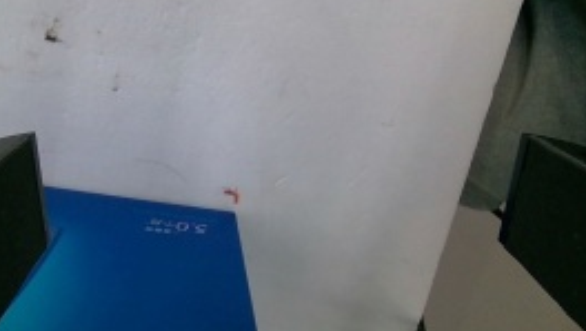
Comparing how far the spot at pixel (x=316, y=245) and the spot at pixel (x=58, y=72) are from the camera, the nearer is the spot at pixel (x=58, y=72).
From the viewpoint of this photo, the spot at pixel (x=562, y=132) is sixteen inches away.
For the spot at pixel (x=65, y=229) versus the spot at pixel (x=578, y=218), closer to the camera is the spot at pixel (x=578, y=218).
